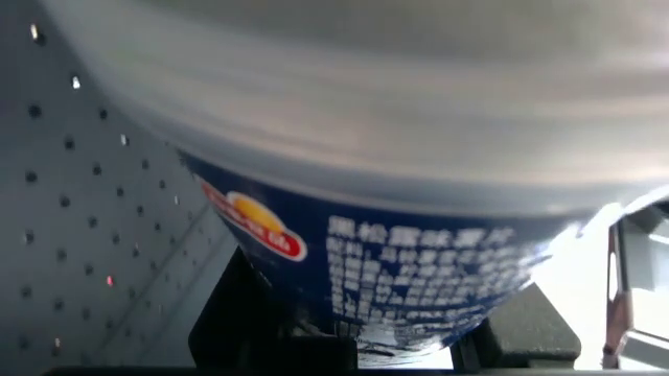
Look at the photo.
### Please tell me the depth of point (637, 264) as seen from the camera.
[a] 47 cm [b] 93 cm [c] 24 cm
[a] 47 cm

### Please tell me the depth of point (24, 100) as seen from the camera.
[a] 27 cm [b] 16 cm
[b] 16 cm

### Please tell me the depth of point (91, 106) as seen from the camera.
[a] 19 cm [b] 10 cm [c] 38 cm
[a] 19 cm

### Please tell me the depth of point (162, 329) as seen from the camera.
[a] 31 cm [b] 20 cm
[a] 31 cm

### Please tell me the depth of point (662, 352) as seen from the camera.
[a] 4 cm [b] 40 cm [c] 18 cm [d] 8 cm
[b] 40 cm

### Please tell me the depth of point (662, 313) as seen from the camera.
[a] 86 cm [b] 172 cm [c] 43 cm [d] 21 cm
[c] 43 cm

